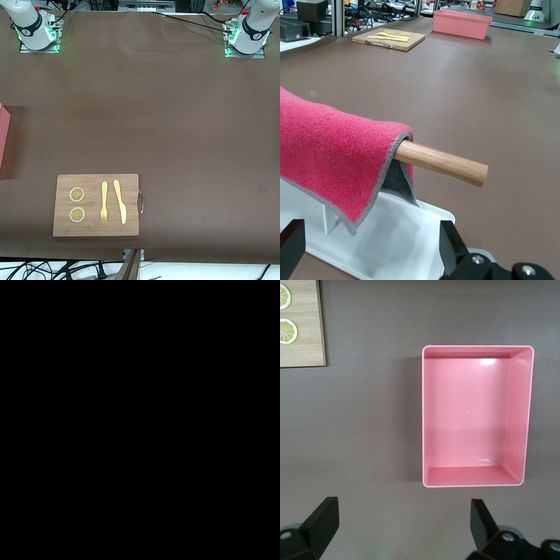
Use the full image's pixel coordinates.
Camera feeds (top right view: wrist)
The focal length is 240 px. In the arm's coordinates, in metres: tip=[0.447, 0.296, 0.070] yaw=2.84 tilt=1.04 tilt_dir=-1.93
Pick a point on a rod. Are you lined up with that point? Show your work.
Rod: pixel (441, 162)
Spot straight below the gripper: (369, 279)
Offset right in the image: about 0.041 m
Offset up in the image: about 0.015 m
Image right, in the arm's axes = (cos(yaw), sin(yaw)) = (cos(2.84), sin(2.84)) = (-0.955, 0.297)
Image up, in the arm's axes = (-sin(yaw), cos(yaw)) = (-0.297, -0.955)
Move = offset right * image right + offset up * image up = 0.041 * (-0.955, 0.297) + 0.015 * (-0.297, -0.955) = (-0.044, -0.002) m
New position = tip + move = (0.447, 0.296) + (-0.044, -0.002) = (0.403, 0.294) m
Length of the move = sqrt((-0.044)^2 + (-0.002)^2) = 0.044 m
Lined up (within 0.02 m)? 0.044 >= 0.02, so no
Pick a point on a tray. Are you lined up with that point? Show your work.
Tray: pixel (392, 244)
Spot straight below the gripper: (369, 279)
Offset right in the image: about 0.021 m
Offset up in the image: about 0.033 m
Image right, in the arm's axes = (cos(yaw), sin(yaw)) = (cos(2.84), sin(2.84)) = (-0.955, 0.297)
Image up, in the arm's axes = (-sin(yaw), cos(yaw)) = (-0.297, -0.955)
Move = offset right * image right + offset up * image up = 0.021 * (-0.955, 0.297) + 0.033 * (-0.297, -0.955) = (-0.030, -0.025) m
New position = tip + move = (0.447, 0.296) + (-0.030, -0.025) = (0.417, 0.271) m
Length of the move = sqrt((-0.030)^2 + (-0.025)^2) = 0.039 m
Lined up (within 0.02 m)? 0.039 >= 0.02, so no
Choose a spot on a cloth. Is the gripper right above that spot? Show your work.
Cloth: pixel (295, 140)
Spot straight below the gripper: (369, 279)
Offset right in the image: about -0.062 m
Offset up in the image: about 0.048 m
Image right, in the arm's axes = (cos(yaw), sin(yaw)) = (cos(2.84), sin(2.84)) = (-0.955, 0.297)
Image up, in the arm's axes = (-sin(yaw), cos(yaw)) = (-0.297, -0.955)
Move = offset right * image right + offset up * image up = -0.062 * (-0.955, 0.297) + 0.048 * (-0.297, -0.955) = (0.045, -0.064) m
New position = tip + move = (0.447, 0.296) + (0.045, -0.064) = (0.492, 0.232) m
Length of the move = sqrt(0.045^2 + (-0.064)^2) = 0.078 m
Lined up (within 0.02 m)? 0.078 >= 0.02, so no
